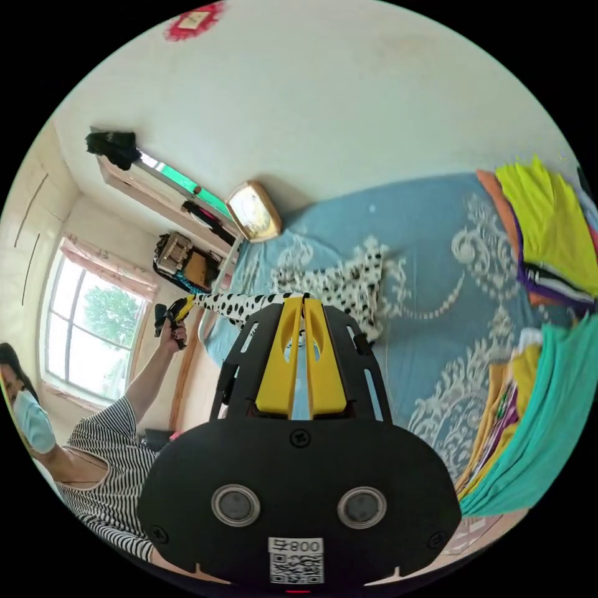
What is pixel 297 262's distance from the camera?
0.797 m

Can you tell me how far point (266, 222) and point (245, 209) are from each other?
0.194 metres

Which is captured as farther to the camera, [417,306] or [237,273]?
[237,273]

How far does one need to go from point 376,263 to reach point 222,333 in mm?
970

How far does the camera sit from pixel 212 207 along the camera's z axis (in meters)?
1.105

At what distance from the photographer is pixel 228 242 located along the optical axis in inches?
52.65

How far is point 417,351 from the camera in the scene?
1.188 ft

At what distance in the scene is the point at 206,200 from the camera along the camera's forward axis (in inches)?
42.04

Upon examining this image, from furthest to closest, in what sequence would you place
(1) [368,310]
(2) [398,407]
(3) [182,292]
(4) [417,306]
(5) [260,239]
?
(3) [182,292], (5) [260,239], (1) [368,310], (4) [417,306], (2) [398,407]

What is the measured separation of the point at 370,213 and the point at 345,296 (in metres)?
0.350

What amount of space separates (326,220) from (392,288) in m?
0.476

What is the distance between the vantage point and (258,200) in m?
0.872

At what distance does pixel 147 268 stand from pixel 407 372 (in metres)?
3.527

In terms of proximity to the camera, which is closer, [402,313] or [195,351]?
[402,313]

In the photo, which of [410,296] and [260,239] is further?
[260,239]

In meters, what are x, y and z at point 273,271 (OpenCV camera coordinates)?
(-0.149, -0.172, 0.905)

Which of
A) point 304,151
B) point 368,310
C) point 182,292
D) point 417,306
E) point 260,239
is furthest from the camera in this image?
point 182,292

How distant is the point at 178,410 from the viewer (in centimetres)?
282.5

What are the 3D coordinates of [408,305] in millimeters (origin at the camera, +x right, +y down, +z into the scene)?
(286, 4, 416)

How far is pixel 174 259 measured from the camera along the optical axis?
1.901 m

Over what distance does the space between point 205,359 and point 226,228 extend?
2389 millimetres

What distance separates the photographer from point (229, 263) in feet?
3.941

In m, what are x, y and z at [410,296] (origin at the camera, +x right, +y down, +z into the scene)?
(0.295, -0.019, 0.419)
